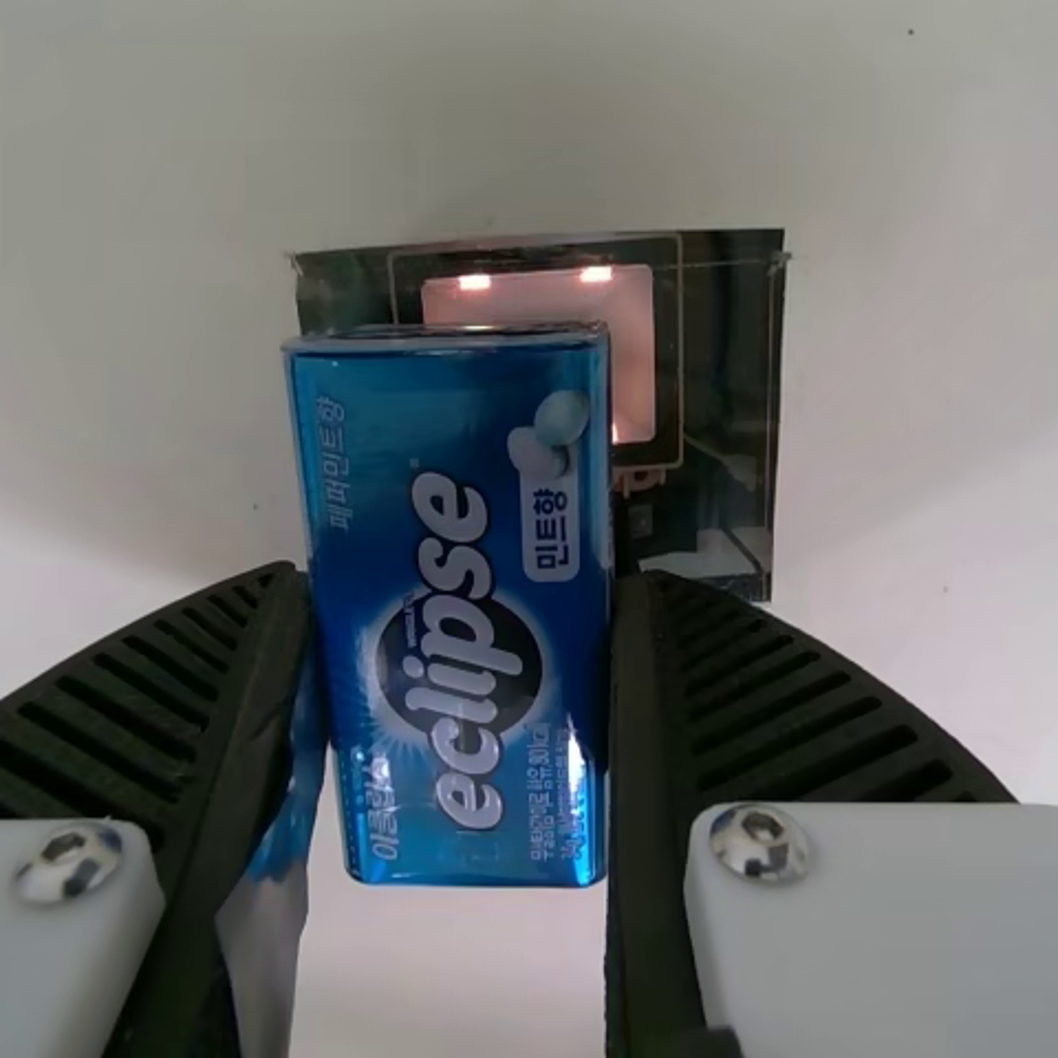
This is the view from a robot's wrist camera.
- How wide does the hand have to open to take the blue box at [455, 446]? Measure in cm. Answer in a sentence.
- That'd be about 3.7 cm.
- Compute the depth of the blue box at [455, 446] in camera coordinates. Measure in cm. Answer in a sentence.
- I'd estimate 10.1 cm.
